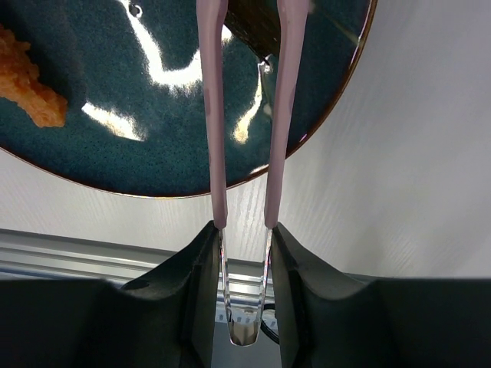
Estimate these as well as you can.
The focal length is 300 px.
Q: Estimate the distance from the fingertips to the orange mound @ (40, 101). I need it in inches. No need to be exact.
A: 5 inches
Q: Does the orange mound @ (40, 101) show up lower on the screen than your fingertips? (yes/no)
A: No
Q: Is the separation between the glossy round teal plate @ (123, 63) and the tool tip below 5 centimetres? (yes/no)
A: No
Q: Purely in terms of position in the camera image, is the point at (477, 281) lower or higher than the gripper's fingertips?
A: Lower
